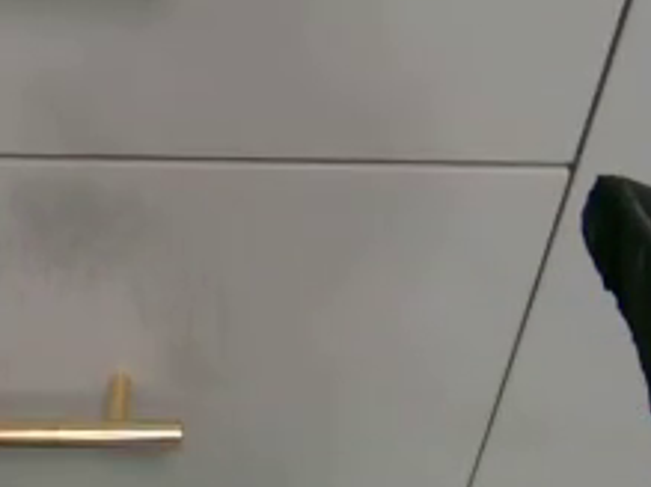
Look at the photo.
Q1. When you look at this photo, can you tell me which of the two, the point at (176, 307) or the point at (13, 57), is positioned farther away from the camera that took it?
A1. point at (176, 307)

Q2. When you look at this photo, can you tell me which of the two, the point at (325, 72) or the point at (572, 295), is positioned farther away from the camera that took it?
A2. point at (572, 295)

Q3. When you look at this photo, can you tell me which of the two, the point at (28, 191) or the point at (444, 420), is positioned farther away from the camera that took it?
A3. point at (444, 420)

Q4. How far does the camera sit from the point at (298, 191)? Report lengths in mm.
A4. 371

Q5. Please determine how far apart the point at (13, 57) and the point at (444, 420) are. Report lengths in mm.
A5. 281

